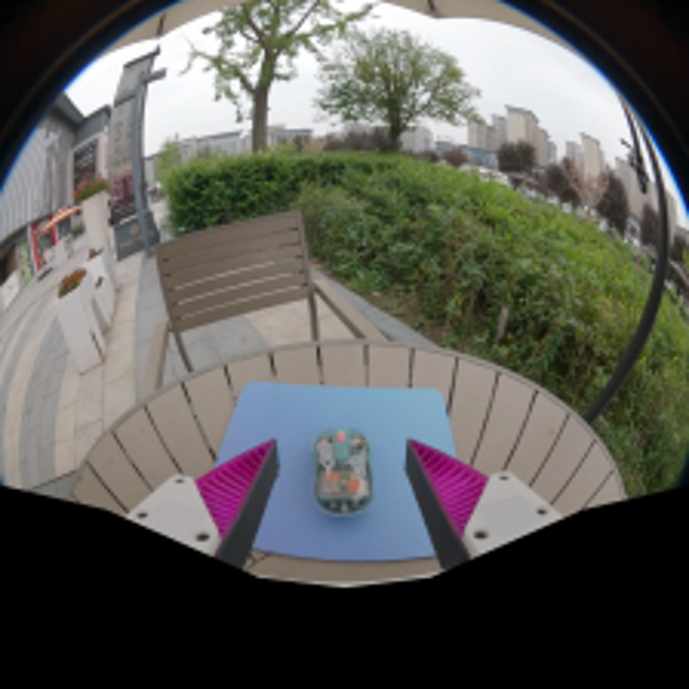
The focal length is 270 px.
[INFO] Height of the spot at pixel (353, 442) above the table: 1.3 inches
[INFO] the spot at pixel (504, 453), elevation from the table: 0.0 inches
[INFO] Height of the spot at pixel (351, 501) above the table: 1.3 inches
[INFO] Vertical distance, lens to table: 10.3 inches
